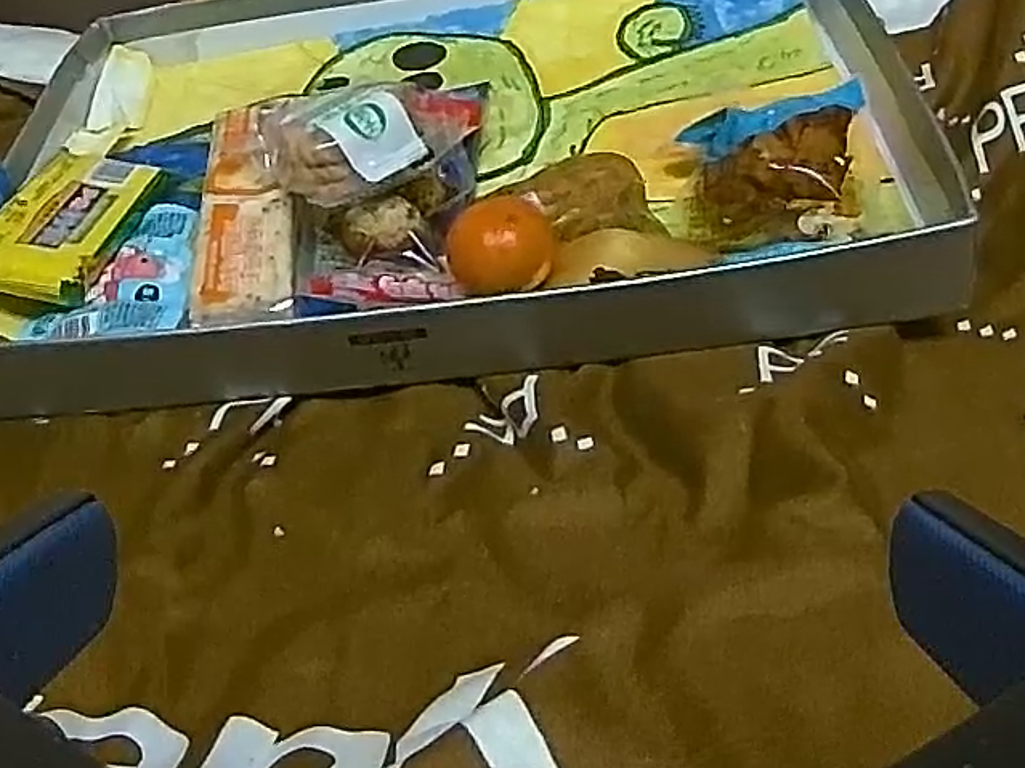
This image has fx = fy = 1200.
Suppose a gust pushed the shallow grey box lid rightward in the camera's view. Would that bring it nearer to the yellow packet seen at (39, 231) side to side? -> no
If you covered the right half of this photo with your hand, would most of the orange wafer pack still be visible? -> yes
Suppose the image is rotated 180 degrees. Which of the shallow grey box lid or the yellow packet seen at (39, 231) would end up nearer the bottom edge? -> the yellow packet
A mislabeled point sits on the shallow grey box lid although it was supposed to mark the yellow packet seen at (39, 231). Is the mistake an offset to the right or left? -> right
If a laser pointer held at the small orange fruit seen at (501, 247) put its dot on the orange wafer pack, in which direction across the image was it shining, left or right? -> left
